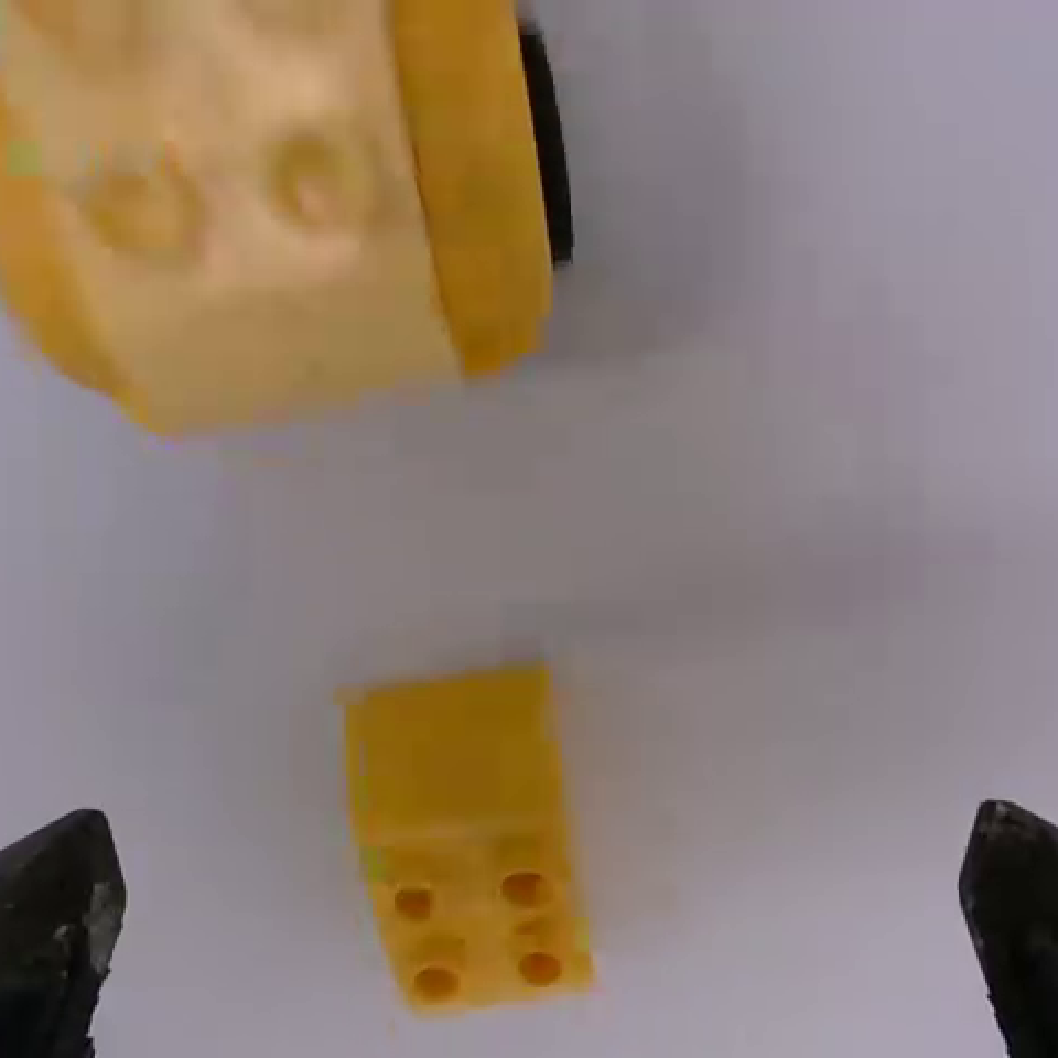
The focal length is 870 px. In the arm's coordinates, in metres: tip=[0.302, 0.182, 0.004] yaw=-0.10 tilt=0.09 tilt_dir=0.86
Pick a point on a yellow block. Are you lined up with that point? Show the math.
Yellow block: at (470, 838)
Where the gripper would land: (529, 661)
Offset right in the image ~ -0.009 m
Offset up in the image ~ -0.016 m
Image right, in the arm's axes = (cos(yaw), sin(yaw)) = (cos(-0.10), sin(-0.10)) = (0.995, -0.100)
Image up, in the arm's axes = (-sin(yaw), cos(yaw)) = (0.100, 0.995)
Move = offset right * image right + offset up * image up = -0.009 * (0.995, -0.100) + (-0.016) * (0.100, 0.995) = (-0.011, -0.015) m
New position = tip + move = (0.302, 0.182) + (-0.011, -0.015) = (0.291, 0.167) m
Distance to move = sqrt((-0.011)**2 + (-0.015)**2) = 0.019 m
Lined up (within 0.02 m)? 0.019 < 0.02, so yes
